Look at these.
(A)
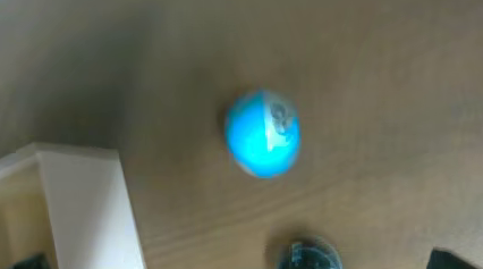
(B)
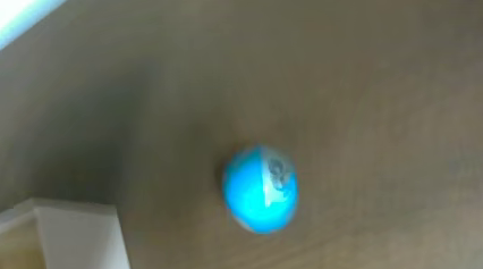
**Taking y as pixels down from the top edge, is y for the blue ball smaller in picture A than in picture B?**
yes

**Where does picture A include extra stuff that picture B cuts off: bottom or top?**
bottom

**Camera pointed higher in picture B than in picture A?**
yes

